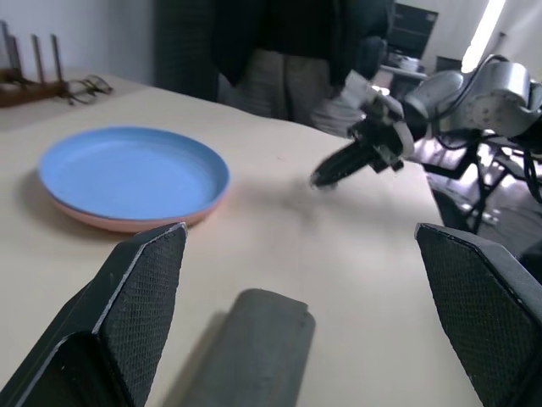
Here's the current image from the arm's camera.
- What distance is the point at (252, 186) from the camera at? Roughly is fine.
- 44 cm
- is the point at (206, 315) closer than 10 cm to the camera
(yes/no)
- No
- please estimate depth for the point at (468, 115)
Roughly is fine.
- 37 cm
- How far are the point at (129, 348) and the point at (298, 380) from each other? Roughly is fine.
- 16 cm
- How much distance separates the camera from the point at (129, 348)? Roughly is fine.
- 6 cm
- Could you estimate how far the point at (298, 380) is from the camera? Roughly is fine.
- 20 cm
